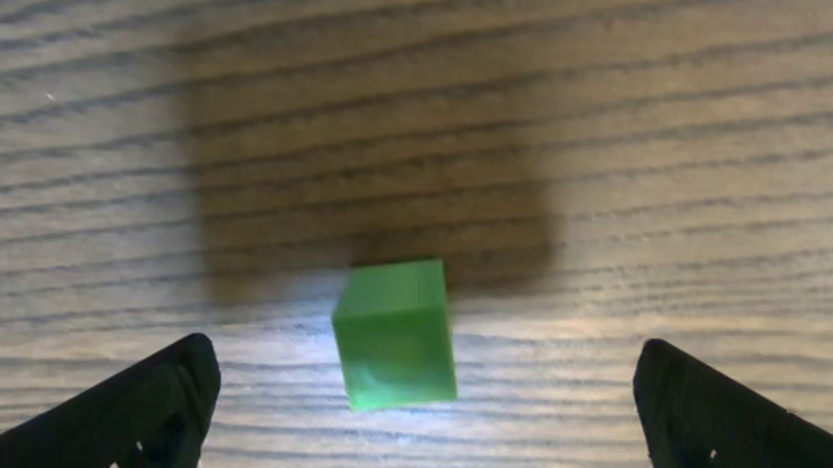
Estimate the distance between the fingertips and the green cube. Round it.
1 centimeter
